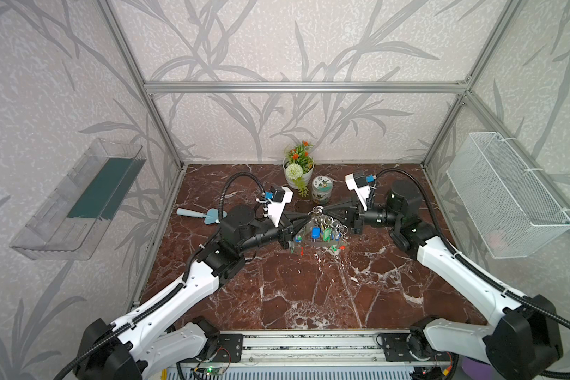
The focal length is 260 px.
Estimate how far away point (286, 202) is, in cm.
60.6
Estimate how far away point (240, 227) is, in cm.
53.9
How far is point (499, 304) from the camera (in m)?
0.43
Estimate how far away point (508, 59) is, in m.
0.82
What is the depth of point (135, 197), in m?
0.95
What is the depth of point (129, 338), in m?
0.41
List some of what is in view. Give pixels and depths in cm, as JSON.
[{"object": "potted flower plant", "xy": [298, 163], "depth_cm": 102.6}, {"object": "green circuit board", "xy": [196, 375], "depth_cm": 73.1}, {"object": "aluminium base rail", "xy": [274, 349], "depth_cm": 76.0}, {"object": "round green tin can", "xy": [322, 185], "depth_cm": 104.0}, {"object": "white wire mesh basket", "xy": [509, 224], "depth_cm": 78.4}]
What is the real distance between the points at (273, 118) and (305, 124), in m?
0.14
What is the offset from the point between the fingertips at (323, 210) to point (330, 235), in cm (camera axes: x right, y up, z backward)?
1.9, -6.8, -1.0
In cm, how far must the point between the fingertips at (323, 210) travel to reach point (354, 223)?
9.1
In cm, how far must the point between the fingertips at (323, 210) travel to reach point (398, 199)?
18.9
